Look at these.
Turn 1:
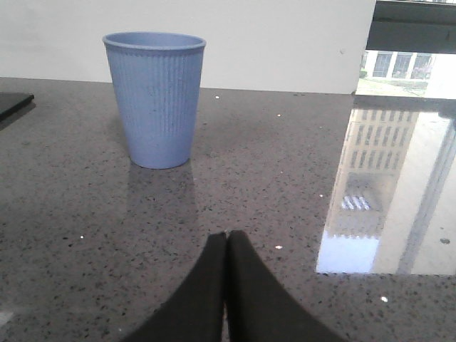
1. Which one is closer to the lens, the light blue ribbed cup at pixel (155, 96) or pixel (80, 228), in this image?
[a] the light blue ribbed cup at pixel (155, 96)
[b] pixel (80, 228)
b
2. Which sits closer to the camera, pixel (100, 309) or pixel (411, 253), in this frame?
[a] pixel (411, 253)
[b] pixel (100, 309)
b
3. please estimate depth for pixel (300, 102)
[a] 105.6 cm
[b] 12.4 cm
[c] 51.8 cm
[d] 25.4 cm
c
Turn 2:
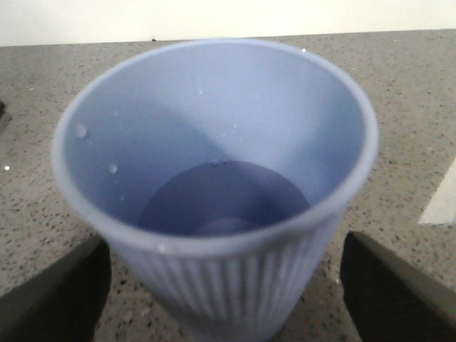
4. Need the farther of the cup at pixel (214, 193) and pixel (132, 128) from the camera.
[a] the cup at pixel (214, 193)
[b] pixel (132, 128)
a
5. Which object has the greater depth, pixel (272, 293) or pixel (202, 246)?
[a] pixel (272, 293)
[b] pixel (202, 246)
a
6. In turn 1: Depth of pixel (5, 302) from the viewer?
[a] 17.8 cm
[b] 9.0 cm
a
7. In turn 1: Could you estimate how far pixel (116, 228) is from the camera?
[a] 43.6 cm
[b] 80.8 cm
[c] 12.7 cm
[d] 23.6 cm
d
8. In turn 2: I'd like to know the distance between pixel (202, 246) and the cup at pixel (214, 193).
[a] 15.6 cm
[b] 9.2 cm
b
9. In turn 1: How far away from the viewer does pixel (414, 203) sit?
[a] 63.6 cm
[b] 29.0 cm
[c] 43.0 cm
b
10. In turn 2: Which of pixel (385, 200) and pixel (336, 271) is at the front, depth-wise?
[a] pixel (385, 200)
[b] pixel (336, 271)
b
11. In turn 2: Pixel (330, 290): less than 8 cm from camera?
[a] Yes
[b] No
b
